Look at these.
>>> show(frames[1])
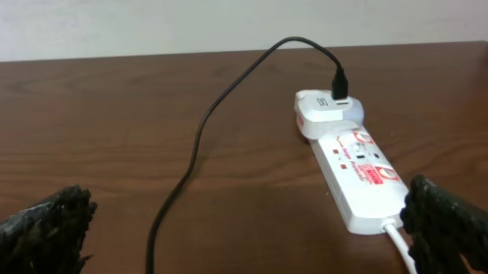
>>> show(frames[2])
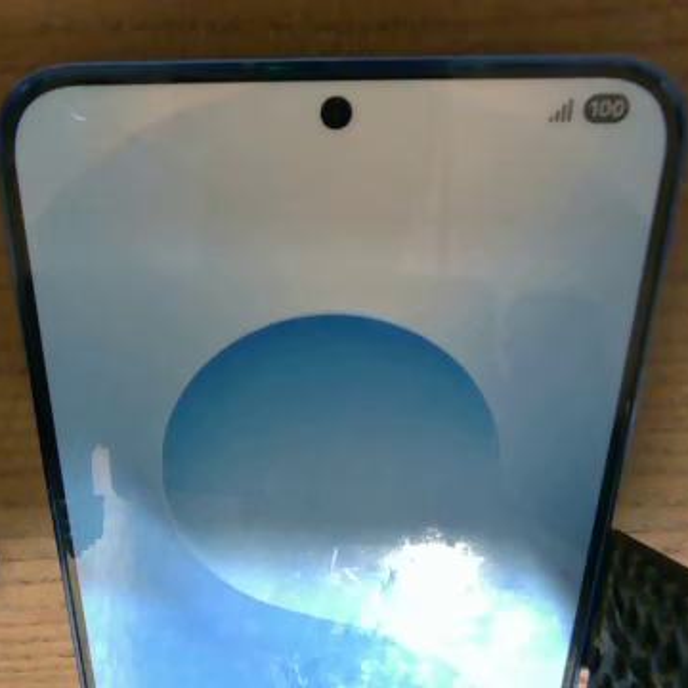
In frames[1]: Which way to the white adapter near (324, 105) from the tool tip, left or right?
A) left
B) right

B) right

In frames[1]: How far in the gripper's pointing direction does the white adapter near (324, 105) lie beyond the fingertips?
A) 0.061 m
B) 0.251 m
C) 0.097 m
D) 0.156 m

B) 0.251 m

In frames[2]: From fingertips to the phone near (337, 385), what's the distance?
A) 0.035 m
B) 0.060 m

A) 0.035 m

